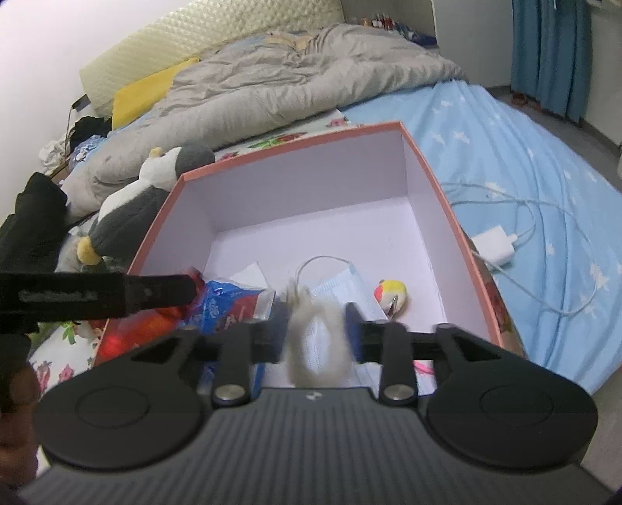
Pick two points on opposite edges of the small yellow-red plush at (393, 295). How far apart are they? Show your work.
Physical size ~ 3.2 cm
Edge pixels: (379, 305), (406, 287)
Apparent size = sqrt((406 - 379)**2 + (305 - 287)**2) = 32 px
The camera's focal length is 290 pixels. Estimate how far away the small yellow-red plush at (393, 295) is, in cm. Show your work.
Depth = focal length * physical size / apparent size = 290 * 3.2 / 32 = 29.0 cm
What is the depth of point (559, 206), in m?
0.300
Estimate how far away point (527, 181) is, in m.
0.352
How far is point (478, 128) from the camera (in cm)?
47.7
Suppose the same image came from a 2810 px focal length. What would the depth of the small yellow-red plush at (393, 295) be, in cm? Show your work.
Depth = focal length * physical size / apparent size = 2810 * 3.2 / 32 = 281.0 cm
